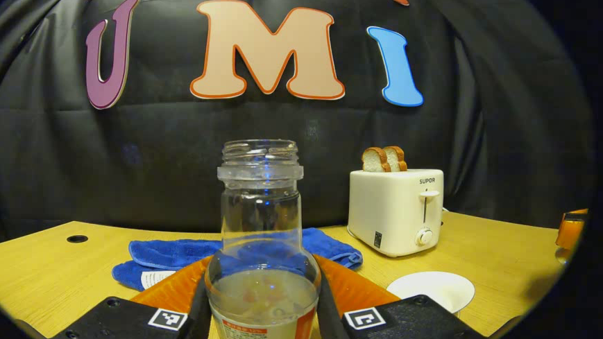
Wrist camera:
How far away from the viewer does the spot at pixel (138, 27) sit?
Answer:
Around 0.318 meters.
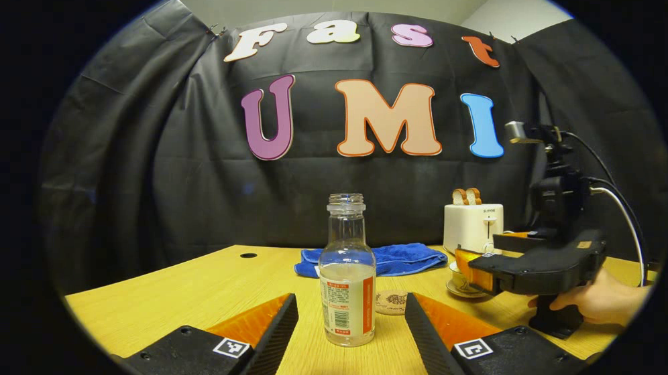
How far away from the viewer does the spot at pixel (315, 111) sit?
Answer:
Around 0.668 meters.
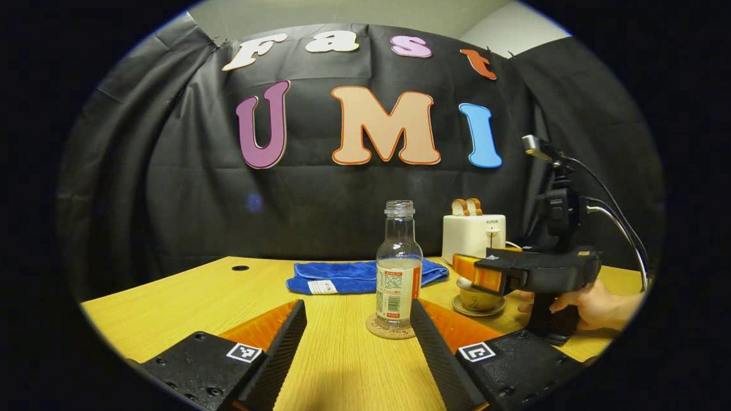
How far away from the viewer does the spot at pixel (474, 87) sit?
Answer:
Around 0.630 meters.
